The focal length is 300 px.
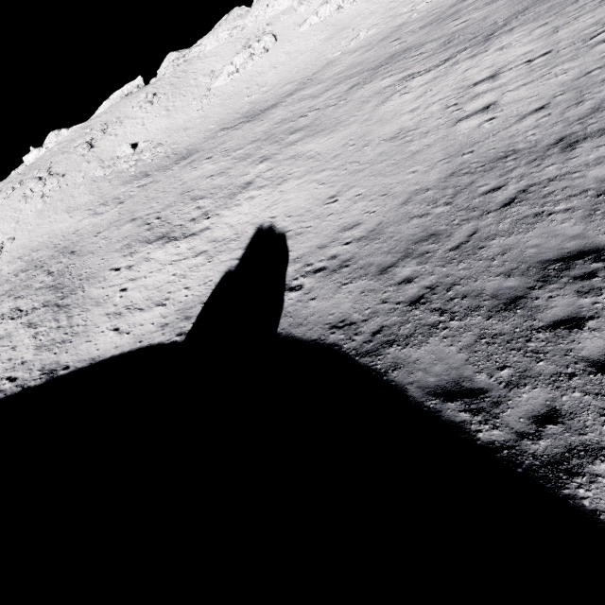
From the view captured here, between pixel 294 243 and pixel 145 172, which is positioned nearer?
pixel 294 243

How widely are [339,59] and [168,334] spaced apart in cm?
4129

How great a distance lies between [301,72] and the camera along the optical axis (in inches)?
1635

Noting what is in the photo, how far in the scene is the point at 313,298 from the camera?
11.5 meters

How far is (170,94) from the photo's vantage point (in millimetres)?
50844

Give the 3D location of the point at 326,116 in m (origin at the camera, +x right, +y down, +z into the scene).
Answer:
(1.95, -15.03, 24.47)

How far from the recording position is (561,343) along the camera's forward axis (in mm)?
5531

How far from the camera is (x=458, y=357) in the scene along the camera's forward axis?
6.50 m

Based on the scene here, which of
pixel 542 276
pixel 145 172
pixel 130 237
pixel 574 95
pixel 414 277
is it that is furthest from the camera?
pixel 145 172

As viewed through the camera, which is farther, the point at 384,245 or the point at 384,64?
the point at 384,64

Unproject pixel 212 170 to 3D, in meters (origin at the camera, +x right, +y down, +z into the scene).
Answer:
(-8.52, -12.45, 28.56)

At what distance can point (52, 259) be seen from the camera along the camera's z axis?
1167 inches

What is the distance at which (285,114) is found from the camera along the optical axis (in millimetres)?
30484

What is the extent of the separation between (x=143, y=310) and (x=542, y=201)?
18645 millimetres

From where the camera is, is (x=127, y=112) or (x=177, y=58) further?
(x=177, y=58)

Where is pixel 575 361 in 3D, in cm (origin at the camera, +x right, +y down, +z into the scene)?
(468, 101, 520)

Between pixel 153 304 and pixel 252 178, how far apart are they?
40.7 feet

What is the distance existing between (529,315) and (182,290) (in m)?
16.1

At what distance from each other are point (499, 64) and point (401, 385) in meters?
18.0

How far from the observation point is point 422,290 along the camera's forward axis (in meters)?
8.59

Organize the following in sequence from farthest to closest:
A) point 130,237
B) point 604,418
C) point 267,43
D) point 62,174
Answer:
1. point 267,43
2. point 62,174
3. point 130,237
4. point 604,418

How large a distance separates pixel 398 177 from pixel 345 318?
822 centimetres

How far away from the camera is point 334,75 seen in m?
34.1
